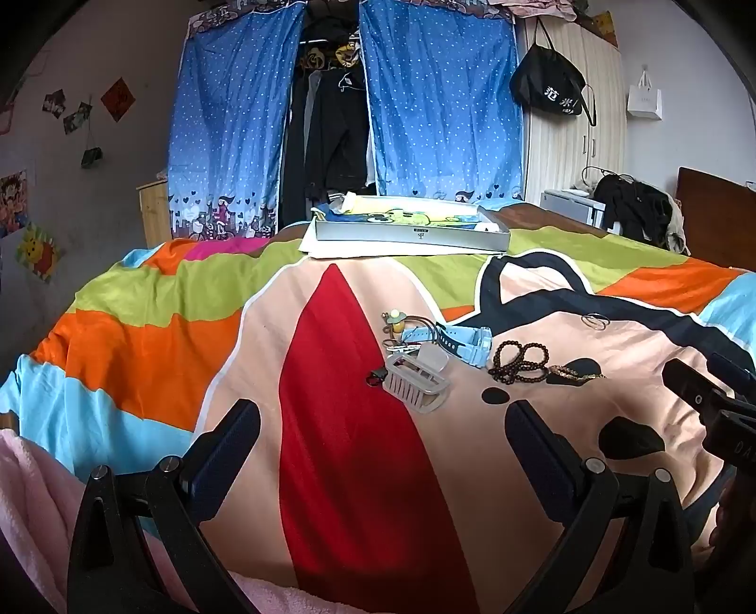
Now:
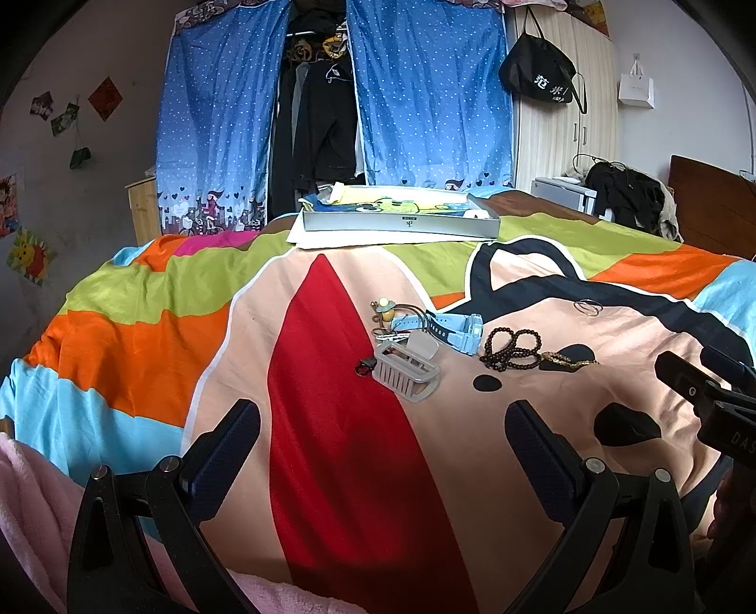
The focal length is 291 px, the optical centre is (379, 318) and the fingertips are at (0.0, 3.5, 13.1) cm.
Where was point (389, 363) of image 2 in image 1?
[400, 374]
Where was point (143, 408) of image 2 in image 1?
[151, 411]
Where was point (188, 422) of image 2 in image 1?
[197, 427]
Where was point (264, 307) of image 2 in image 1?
[275, 316]
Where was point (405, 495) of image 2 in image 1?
[412, 503]
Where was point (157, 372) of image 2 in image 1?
[166, 375]
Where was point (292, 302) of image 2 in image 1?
[304, 311]
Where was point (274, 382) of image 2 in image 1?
[284, 392]
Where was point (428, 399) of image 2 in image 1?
[437, 410]
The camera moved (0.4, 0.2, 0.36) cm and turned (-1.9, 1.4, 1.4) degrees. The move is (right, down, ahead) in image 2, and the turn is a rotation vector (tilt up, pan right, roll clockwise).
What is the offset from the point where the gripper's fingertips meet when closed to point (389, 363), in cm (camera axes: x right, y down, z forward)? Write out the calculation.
In image 1: (400, 374)
Lens distortion: small
Corrected for the turn = (400, 374) rotated by (1.9, -1.4, -1.4) degrees = (394, 364)
Shift in x = 394 − 389 = 5 px, too small to triangulate
Depth ≈ 25.1 cm
Right of the camera = (x − centre x) × depth / focal length = (389 − 379) × 25.1 / 291 = 0.9 cm
Down from the camera = (y − centre y) × depth / focal length = (363 − 318) × 25.1 / 291 = 3.9 cm
From the fingertips = (right, down, depth) − fingertips = (0.9, 3.9, 25.1) − (0.0, 3.5, 13.1) = (0.9, 0.4, 12.0) cm
Would the fingertips close on that exact spot? no
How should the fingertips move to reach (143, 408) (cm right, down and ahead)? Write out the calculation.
In image 1: (151, 411)
Lens distortion: too large to triangulate
Depth ≈ 19.6 cm
Right of the camera ≈ -22.3 cm
Down from the camera ≈ 8.5 cm
From the fingertips = (right, down, depth) − fingertips = (-22.3, 8.5, 19.6) − (0.0, 3.5, 13.1) = (-22.3, 5.0, 6.5) cm
Would the fingertips close on that exact spot? no
